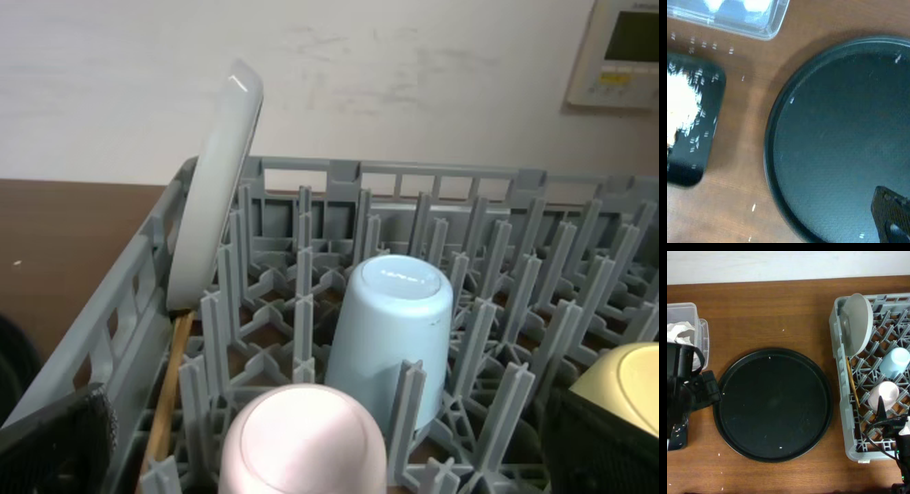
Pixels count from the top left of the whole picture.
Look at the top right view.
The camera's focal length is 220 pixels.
Measured from the camera, the surface at (711, 203) is 34 centimeters away.
From the viewpoint of this photo, the surface at (699, 51) is 35 centimeters away.
The camera is separated from the surface at (904, 106) by 38 centimeters.
The straight-line distance between the surface at (711, 203) and the surface at (740, 118) is 15 centimeters.
The depth of the surface at (740, 118) is 35 centimeters.
The estimated depth of the surface at (795, 57) from the camera is 37 centimeters.
